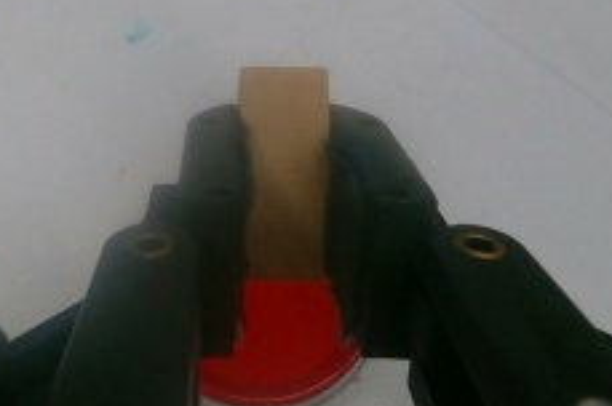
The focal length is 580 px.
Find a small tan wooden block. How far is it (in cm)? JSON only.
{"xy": [284, 92], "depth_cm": 10.6}
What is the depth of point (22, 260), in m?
0.187
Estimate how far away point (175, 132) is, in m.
0.215
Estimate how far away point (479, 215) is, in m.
0.211
